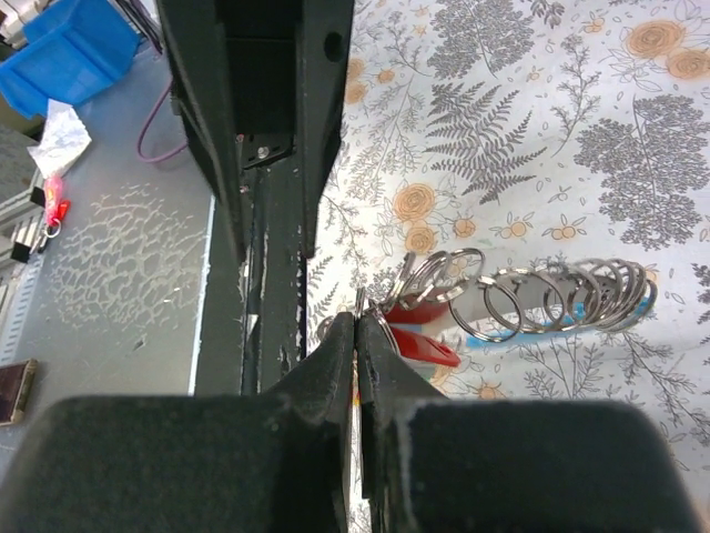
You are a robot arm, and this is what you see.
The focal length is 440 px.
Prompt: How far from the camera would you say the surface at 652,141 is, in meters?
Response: approximately 0.33 m

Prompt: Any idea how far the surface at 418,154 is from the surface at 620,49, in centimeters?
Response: approximately 19 cm

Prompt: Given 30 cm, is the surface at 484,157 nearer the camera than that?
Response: no

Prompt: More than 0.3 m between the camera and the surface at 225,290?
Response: yes

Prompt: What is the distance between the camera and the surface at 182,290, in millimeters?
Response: approximately 488 mm

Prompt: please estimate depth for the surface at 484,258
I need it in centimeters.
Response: approximately 34 cm

